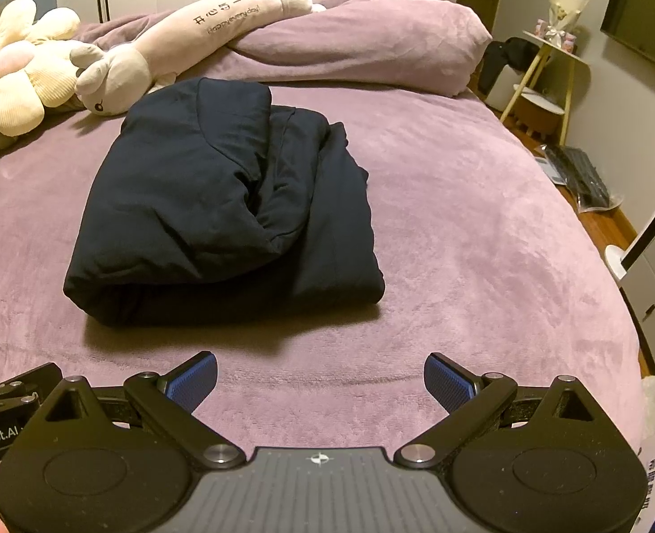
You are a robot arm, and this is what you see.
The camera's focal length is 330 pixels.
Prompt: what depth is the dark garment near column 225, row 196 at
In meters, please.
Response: Approximately 0.23 meters.

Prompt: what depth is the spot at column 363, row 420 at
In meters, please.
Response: Approximately 0.25 meters.

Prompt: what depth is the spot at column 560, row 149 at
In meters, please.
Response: Approximately 1.60 meters.

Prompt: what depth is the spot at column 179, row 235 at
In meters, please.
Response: Approximately 0.22 meters.

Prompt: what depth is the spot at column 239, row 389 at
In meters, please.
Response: Approximately 0.26 meters.

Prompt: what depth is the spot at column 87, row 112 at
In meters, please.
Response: Approximately 0.62 meters.

